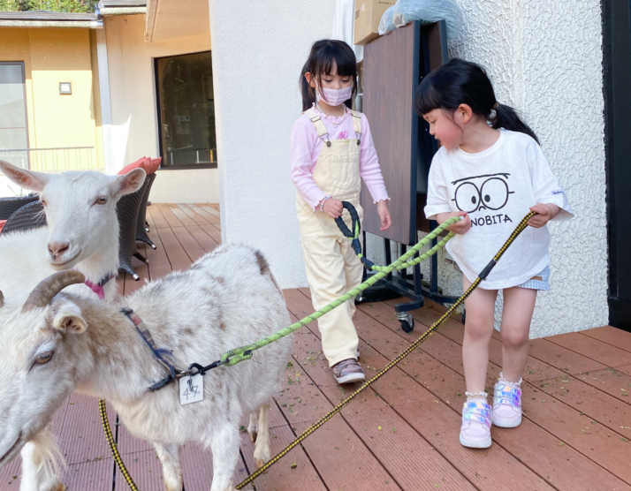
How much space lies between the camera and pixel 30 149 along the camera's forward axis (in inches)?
480

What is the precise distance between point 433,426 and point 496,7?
2404mm

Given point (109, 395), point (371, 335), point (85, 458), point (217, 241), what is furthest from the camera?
point (217, 241)

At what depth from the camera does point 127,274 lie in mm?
5723

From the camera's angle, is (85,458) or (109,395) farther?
(85,458)

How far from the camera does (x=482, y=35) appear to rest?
137 inches

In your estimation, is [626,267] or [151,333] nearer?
[151,333]

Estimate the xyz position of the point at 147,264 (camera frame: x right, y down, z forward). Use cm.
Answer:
(-177, 20, 601)

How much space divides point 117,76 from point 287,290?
28.5 feet

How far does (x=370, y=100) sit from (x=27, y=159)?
411 inches

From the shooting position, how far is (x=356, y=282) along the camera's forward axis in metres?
3.15

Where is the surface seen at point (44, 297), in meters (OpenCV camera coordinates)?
(-0.66, 0.13, 1.40)

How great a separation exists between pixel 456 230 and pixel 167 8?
26.1 ft

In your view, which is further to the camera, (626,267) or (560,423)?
(626,267)

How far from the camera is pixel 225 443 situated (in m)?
1.71

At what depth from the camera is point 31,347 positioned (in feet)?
4.38

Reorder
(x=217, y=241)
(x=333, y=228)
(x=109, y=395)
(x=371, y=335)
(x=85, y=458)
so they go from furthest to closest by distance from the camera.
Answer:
(x=217, y=241) > (x=371, y=335) > (x=333, y=228) > (x=85, y=458) > (x=109, y=395)

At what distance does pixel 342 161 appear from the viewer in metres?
2.96

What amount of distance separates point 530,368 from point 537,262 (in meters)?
0.88

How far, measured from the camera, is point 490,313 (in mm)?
2381

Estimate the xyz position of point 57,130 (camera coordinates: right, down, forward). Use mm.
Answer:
(-5486, -2456, 12211)

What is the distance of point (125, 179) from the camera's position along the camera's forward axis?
251cm

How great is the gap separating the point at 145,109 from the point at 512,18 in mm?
9701
